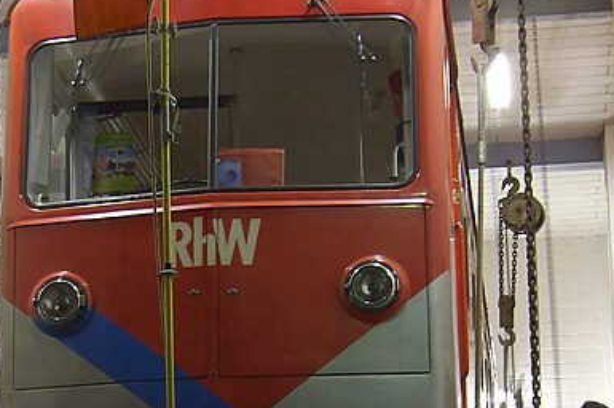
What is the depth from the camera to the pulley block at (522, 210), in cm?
990.6
